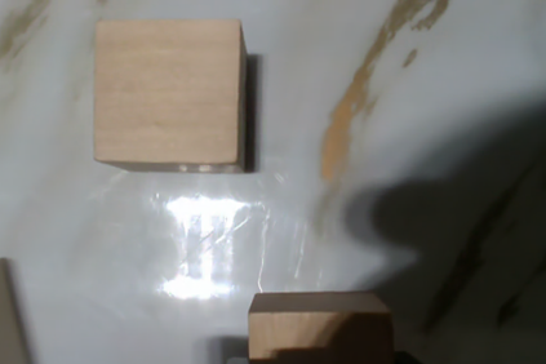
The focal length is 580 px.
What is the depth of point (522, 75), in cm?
23.3
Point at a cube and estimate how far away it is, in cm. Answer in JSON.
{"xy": [320, 341], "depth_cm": 18.9}
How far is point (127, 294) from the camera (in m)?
0.251
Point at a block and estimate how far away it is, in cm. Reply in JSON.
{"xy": [168, 110], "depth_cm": 19.9}
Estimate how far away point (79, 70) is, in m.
0.250
